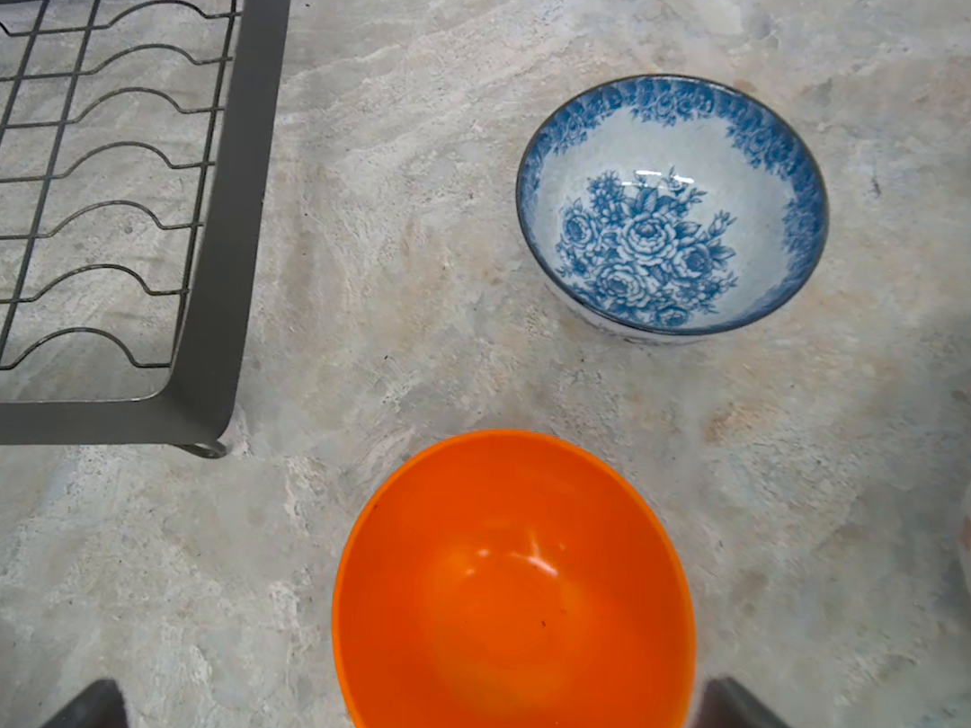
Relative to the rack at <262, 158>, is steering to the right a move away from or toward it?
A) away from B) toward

A)

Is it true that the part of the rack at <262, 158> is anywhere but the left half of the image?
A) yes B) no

B)

